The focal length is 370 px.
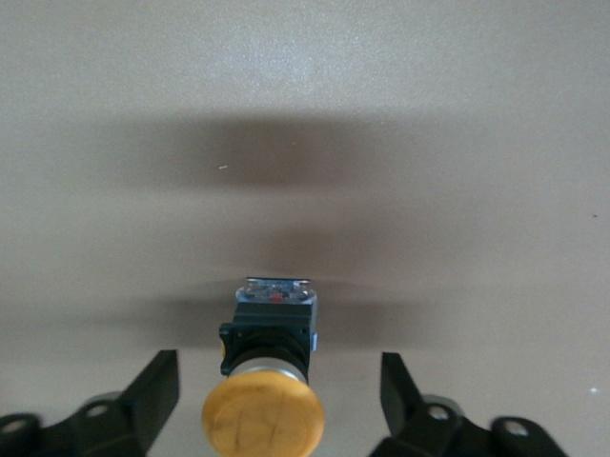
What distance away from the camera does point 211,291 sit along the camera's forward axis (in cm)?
18.4

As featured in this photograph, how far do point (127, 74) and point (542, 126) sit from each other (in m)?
0.182

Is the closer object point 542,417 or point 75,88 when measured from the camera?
point 75,88

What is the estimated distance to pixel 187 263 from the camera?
0.179 metres

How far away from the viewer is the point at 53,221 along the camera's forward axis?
171mm

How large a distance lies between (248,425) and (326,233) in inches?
3.58

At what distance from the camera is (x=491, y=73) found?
156 millimetres

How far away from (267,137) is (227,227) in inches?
1.80

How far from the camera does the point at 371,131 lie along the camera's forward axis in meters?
0.162

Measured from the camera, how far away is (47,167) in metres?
0.163

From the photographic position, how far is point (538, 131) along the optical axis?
0.538 feet

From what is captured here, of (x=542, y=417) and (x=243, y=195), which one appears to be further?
(x=542, y=417)

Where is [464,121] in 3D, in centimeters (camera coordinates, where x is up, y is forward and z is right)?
(4.8, 16.2, 6.9)

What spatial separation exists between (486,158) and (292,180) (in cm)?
8.9

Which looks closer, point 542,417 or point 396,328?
point 396,328

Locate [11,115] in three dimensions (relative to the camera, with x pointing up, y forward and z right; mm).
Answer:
(49, 157, -127)

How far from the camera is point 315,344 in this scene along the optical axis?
0.527 feet
